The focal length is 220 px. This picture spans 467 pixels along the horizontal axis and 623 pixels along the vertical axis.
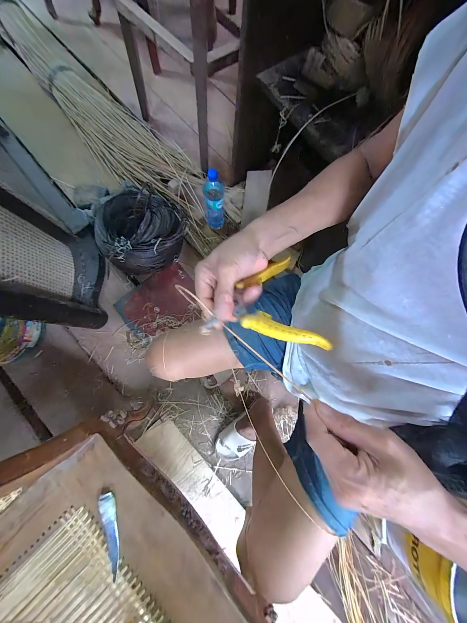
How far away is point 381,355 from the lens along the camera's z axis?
0.25 meters

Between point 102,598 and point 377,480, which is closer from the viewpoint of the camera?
point 377,480

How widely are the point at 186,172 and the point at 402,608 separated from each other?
172.2cm

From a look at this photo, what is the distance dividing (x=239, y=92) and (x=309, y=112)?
222mm

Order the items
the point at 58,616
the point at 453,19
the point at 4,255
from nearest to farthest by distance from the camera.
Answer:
the point at 453,19
the point at 58,616
the point at 4,255

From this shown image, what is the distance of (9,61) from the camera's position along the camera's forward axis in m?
1.08

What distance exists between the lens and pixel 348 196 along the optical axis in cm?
30.8

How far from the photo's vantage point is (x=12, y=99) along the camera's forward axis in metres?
1.23

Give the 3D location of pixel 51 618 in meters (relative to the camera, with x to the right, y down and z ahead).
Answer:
(-0.309, 0.520, 0.373)

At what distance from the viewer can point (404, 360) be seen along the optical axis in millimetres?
232

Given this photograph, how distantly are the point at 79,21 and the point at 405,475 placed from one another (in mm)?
2038

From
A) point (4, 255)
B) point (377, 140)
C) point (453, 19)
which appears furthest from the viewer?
point (4, 255)

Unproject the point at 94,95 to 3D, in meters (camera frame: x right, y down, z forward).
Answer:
(-0.596, -0.927, 0.946)

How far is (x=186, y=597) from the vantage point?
38.6 centimetres

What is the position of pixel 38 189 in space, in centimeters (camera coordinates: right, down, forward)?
(-78.7, -49.3, 88.8)

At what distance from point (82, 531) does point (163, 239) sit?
726 millimetres

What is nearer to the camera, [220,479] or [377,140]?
[377,140]

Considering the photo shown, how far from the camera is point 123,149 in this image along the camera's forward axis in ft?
2.92

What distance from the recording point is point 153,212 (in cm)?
78.5

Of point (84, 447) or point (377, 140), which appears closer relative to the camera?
point (377, 140)

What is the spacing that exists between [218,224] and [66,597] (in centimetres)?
105.7

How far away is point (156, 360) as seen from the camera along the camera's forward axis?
420 mm

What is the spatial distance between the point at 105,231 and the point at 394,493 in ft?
3.13
